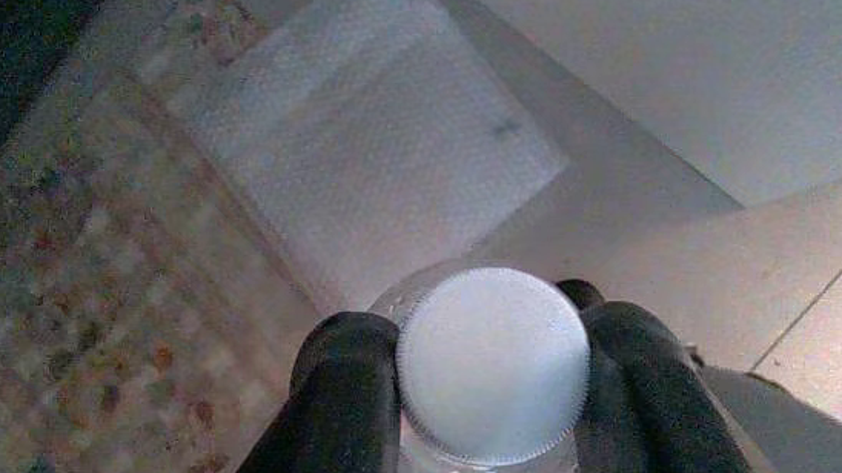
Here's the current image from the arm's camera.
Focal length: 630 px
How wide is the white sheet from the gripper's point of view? Approximately 0.279 m.
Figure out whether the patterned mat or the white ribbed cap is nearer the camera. It's the white ribbed cap.
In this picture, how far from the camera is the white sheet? Roughly 0.623 m.
